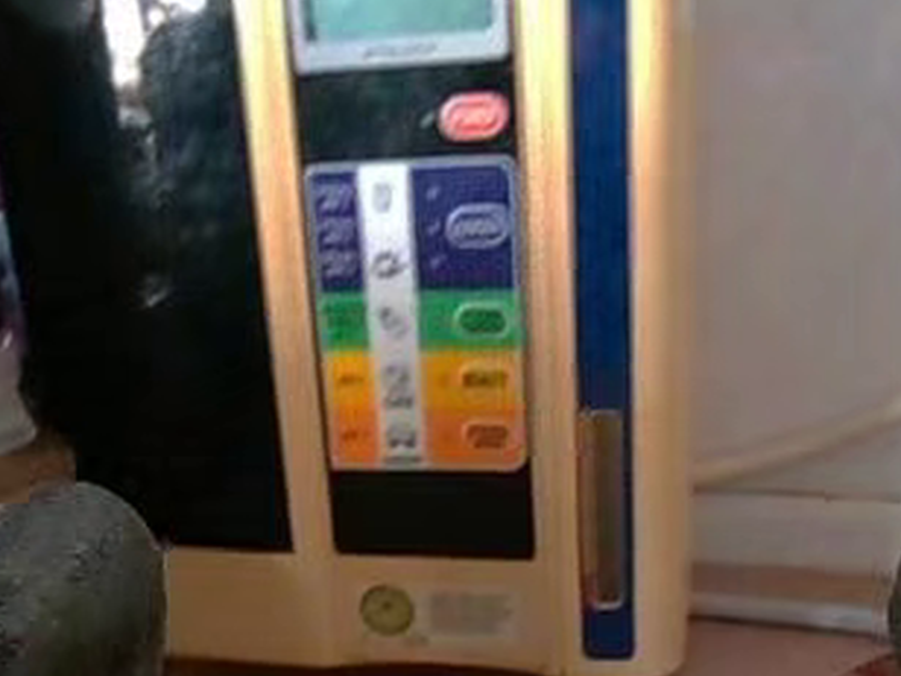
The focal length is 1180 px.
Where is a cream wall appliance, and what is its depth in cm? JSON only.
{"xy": [337, 106], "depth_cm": 36.5}
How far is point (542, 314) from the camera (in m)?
0.373
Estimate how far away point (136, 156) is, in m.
0.387
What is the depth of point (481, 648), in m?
0.413
